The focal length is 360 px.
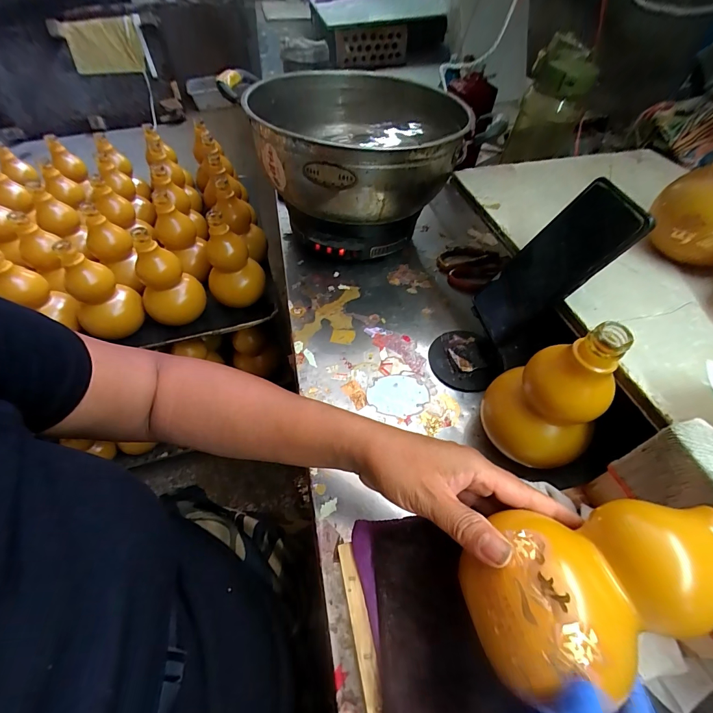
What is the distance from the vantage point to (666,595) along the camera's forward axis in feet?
0.636

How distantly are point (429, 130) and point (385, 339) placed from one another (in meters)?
0.313

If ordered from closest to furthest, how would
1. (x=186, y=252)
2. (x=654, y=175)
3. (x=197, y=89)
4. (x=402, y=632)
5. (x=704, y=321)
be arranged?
(x=402, y=632) < (x=704, y=321) < (x=654, y=175) < (x=186, y=252) < (x=197, y=89)

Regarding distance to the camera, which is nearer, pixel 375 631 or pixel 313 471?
pixel 375 631

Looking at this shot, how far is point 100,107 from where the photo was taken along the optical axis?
5.970 feet

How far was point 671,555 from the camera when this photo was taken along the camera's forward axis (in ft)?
0.647

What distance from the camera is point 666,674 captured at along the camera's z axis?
0.837 feet

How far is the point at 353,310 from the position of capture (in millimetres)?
512

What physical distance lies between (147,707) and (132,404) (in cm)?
19.0

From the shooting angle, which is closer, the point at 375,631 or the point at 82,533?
the point at 82,533

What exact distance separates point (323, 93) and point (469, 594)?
660mm

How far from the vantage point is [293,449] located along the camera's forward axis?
0.297 metres

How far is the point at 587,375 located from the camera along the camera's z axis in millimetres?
277

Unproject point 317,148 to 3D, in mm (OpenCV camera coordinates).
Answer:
(-43, -226, 392)

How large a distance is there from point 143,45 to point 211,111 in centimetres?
63.6

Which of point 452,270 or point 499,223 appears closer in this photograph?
point 499,223

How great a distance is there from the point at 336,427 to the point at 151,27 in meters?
2.373

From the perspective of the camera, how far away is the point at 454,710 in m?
0.220

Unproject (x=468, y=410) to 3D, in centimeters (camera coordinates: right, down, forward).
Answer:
(13.0, 6.2, 42.1)

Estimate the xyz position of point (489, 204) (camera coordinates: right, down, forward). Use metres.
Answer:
(0.167, -0.190, 0.454)

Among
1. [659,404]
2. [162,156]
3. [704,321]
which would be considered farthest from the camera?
[162,156]

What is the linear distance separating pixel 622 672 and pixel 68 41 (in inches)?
120.14

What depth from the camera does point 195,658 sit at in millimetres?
245
